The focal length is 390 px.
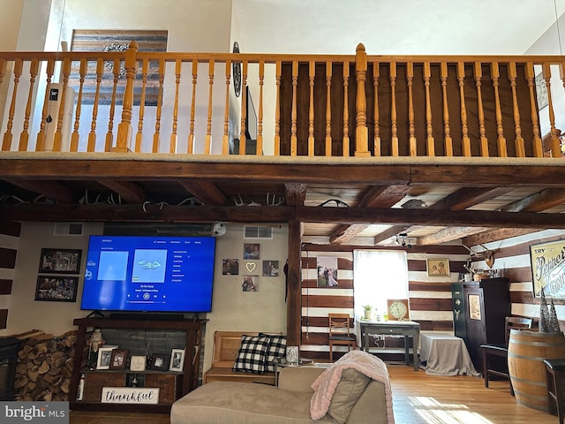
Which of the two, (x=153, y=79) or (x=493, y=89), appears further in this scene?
(x=153, y=79)

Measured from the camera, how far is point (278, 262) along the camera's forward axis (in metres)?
4.48

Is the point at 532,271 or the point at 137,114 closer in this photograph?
the point at 137,114

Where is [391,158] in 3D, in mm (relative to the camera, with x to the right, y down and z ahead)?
(824, -403, 2951)

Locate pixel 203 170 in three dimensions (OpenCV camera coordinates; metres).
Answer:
(-0.61, -0.32, 3.01)

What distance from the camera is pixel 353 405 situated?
2.74 meters

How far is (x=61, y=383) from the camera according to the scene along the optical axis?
4.20 metres

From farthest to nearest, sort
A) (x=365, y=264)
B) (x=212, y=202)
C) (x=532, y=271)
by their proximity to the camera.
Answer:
(x=365, y=264) → (x=532, y=271) → (x=212, y=202)

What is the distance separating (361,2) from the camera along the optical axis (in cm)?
527

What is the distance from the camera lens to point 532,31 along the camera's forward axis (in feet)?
18.6

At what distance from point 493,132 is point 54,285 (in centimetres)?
480

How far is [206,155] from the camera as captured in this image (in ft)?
9.75

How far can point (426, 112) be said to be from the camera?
3.06 meters

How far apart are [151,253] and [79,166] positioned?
1.56m

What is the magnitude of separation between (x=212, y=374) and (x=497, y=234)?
4689mm

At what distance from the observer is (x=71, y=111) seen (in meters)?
4.06

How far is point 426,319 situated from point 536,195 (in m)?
4.21

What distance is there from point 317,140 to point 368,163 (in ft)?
1.78

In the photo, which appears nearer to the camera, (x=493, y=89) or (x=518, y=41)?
(x=493, y=89)

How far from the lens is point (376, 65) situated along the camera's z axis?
314 cm

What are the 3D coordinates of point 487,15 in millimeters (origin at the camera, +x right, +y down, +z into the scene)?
(2832, -2710, 5391)

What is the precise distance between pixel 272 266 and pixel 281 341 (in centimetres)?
82

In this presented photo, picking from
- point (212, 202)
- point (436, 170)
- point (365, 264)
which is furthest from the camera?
point (365, 264)
